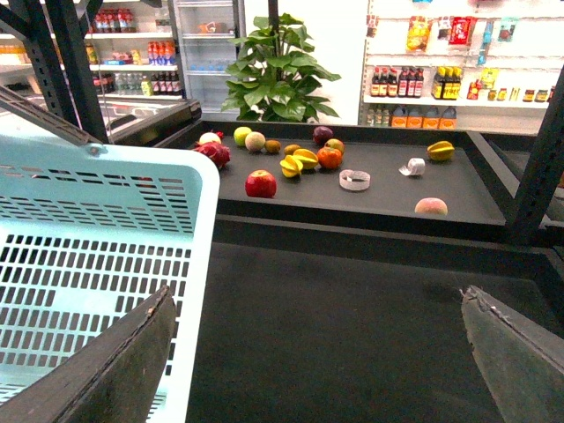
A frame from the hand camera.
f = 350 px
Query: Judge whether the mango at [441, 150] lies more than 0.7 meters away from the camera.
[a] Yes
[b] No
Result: [a] Yes
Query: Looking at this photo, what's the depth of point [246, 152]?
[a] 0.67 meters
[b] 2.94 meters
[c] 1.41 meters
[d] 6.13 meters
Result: [c] 1.41 meters
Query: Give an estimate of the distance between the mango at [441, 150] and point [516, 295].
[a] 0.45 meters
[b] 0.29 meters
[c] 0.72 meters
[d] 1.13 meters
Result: [c] 0.72 meters
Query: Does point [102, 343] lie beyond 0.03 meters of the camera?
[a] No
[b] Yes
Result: [b] Yes
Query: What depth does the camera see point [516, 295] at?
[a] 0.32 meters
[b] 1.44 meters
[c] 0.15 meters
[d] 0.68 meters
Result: [d] 0.68 meters
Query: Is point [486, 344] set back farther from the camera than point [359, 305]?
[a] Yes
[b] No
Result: [b] No
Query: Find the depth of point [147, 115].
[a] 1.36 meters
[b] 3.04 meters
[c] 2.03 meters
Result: [a] 1.36 meters
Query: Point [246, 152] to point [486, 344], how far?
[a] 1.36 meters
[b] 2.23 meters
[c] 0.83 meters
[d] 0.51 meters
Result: [a] 1.36 meters
